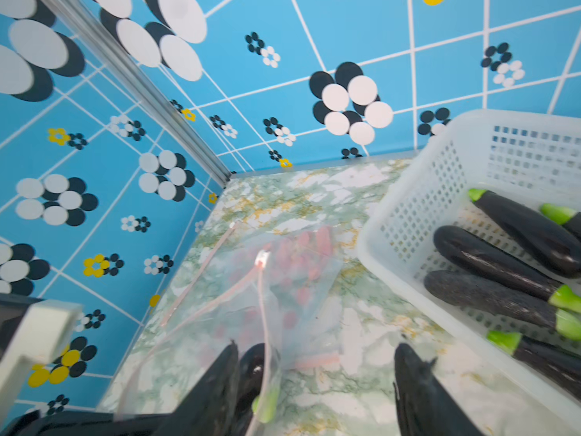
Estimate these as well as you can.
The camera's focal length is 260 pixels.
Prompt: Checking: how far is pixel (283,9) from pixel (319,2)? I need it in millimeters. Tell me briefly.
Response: 63 mm or so.

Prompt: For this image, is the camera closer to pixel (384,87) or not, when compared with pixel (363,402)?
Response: No

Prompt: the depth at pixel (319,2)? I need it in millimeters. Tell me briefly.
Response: I'd say 391 mm.

